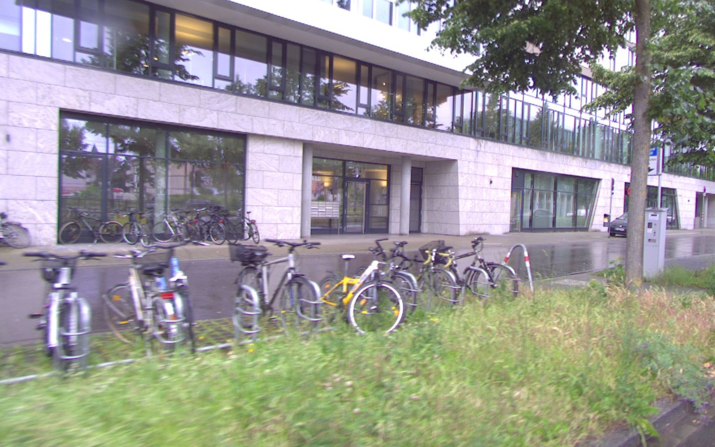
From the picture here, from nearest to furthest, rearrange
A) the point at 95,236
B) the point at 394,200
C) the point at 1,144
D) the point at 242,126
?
the point at 1,144 → the point at 95,236 → the point at 242,126 → the point at 394,200

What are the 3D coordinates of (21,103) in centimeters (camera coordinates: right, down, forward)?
(-872, -300, 1307)

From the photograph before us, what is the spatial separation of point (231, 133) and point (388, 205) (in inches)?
361

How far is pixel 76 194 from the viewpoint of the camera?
2119 cm

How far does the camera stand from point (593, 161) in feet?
102

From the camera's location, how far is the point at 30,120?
43.3 ft

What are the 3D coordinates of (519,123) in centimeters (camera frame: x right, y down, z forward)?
(945, -563, 2769)

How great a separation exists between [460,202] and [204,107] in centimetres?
1281

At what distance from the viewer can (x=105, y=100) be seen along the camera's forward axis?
14.2 meters

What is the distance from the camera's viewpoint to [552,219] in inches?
1153

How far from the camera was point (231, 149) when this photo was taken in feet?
63.1

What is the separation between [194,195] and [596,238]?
20.1 metres

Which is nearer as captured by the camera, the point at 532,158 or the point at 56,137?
the point at 56,137

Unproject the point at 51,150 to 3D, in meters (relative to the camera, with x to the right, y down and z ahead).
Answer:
(-8.20, -1.89, 13.50)

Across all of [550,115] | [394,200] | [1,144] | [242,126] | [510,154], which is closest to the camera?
[1,144]

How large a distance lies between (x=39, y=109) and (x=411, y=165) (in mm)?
15734

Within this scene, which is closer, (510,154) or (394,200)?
(394,200)

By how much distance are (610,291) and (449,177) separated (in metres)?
17.8

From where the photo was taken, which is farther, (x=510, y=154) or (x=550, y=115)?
(x=550, y=115)

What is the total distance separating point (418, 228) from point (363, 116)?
760 cm

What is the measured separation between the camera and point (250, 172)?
1727 cm

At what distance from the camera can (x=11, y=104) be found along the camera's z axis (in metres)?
13.0

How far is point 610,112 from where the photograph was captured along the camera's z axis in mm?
12629
